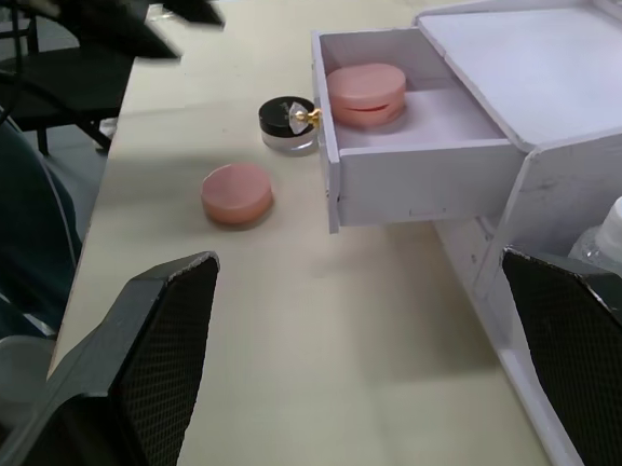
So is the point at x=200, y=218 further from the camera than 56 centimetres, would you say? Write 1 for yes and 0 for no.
0

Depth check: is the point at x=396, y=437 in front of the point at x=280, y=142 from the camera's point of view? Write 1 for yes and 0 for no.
1

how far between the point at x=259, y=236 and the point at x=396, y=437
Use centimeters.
16.1

